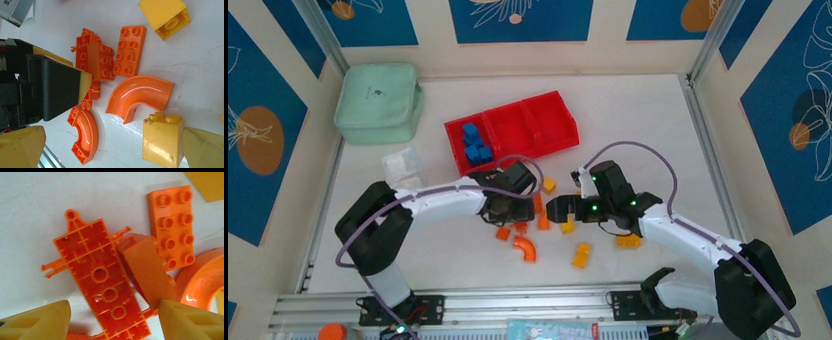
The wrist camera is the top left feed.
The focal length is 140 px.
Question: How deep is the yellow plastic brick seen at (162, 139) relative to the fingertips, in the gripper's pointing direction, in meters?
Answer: 0.017 meters

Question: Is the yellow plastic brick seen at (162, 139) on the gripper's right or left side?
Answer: Right

